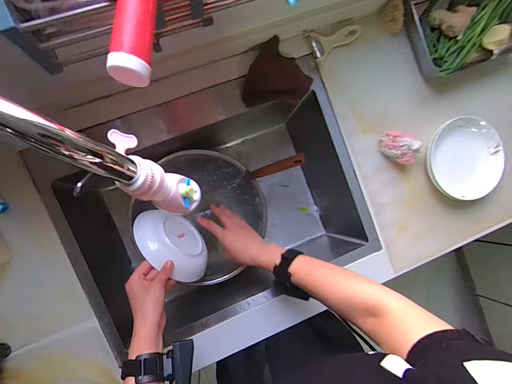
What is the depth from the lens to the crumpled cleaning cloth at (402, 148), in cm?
56.5
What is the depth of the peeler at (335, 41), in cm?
55.0
